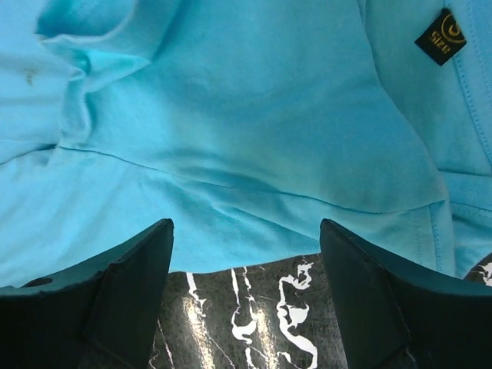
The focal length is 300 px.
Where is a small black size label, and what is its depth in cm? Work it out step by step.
Location: (440, 36)
Endpoints: (431, 25), (458, 50)
Apparent size = √((458 − 431)² + (50 − 25)²) = 37 px
Physical size ≈ 1.6 cm
Distance = focal length × physical size / apparent size = 300 × 1.6 / 37 = 13.0 cm
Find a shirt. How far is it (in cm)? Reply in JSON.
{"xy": [254, 138], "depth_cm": 16.5}
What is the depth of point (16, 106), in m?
0.20
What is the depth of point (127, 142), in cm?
18.6
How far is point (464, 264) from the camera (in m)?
0.17
